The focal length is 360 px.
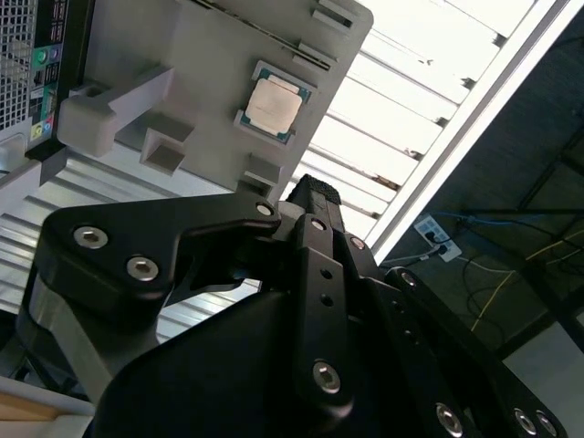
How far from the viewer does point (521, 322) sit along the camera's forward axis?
1.598 meters

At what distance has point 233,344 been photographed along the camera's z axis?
72 millimetres

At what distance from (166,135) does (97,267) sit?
0.898 ft

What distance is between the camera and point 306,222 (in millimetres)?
121

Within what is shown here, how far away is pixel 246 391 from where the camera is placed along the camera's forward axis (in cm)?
6.4

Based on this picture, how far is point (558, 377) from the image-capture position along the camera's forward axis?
1.465 metres

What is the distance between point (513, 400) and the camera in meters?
0.087

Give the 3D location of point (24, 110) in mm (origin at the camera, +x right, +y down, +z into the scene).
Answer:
(-222, -88, 297)

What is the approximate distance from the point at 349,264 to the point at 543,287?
1.517 metres

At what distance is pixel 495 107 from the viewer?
13.20 inches

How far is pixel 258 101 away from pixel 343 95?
0.080m

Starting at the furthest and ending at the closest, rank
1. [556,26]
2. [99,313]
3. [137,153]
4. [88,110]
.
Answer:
[137,153] → [556,26] → [88,110] → [99,313]

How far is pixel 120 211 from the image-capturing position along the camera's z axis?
8.4 cm

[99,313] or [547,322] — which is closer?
[99,313]

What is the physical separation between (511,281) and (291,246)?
5.433 feet

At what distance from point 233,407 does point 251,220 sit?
56mm

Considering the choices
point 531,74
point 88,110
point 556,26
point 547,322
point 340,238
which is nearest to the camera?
point 340,238

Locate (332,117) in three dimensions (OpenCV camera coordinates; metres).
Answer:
(0.040, -0.096, 0.349)

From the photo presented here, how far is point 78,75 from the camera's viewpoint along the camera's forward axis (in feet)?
1.064

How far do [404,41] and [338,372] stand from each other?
0.318 m

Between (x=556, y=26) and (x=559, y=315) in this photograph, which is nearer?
(x=556, y=26)

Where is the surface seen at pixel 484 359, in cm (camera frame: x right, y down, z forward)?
(5.3, 3.9, 9.8)

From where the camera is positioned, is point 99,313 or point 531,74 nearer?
point 99,313
